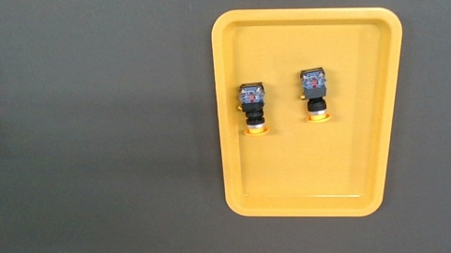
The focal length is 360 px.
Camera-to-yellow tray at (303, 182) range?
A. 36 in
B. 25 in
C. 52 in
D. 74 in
B
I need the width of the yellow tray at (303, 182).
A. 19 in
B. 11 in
B
